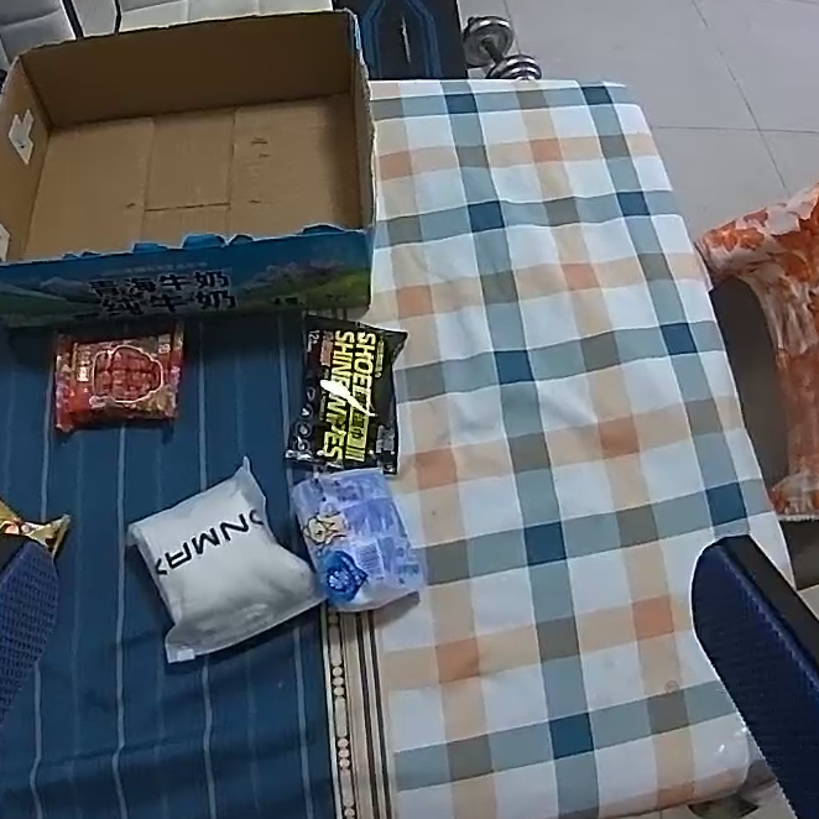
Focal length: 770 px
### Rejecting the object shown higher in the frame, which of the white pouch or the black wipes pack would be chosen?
the white pouch

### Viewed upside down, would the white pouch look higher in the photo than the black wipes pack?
yes

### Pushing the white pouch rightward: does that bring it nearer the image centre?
yes

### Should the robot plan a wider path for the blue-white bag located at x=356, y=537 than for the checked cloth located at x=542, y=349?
no

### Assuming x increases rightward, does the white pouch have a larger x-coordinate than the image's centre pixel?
no

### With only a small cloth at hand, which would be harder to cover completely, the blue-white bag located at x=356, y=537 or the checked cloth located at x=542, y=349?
the checked cloth

